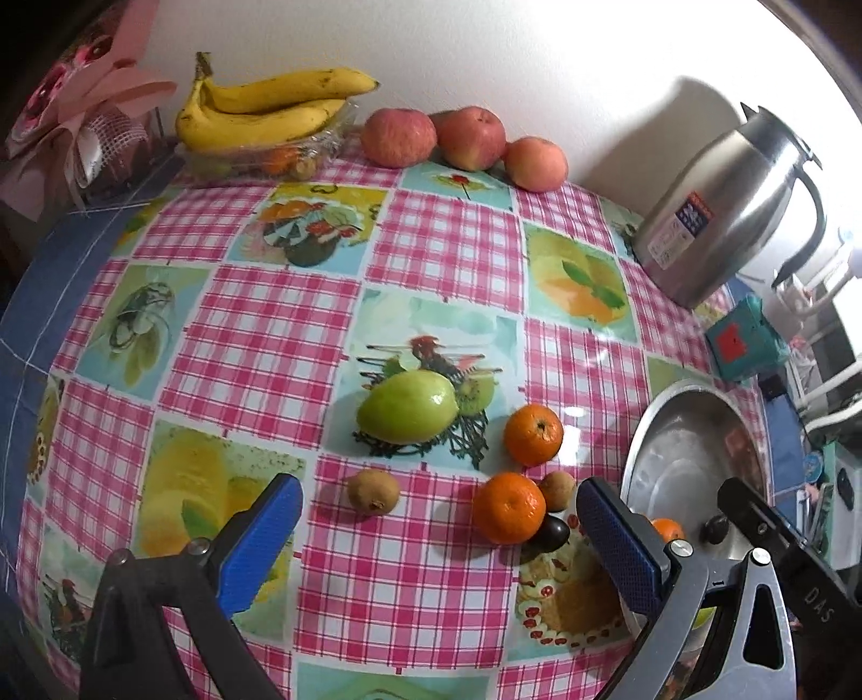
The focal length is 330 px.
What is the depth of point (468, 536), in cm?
17.8
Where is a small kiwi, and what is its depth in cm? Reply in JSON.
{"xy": [372, 489], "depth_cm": 15.8}
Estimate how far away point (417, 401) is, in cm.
17.0
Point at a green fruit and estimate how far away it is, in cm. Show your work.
Location: (411, 407)
Edges: (357, 420), (454, 397)
Size in pixels = √((454 - 357)² + (420 - 397)²) = 100 px
True size ≈ 5.4 cm
Depth = focal length × true size / size in pixels = 330 × 5.4 / 100 = 17.8 cm
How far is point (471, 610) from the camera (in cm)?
15.9
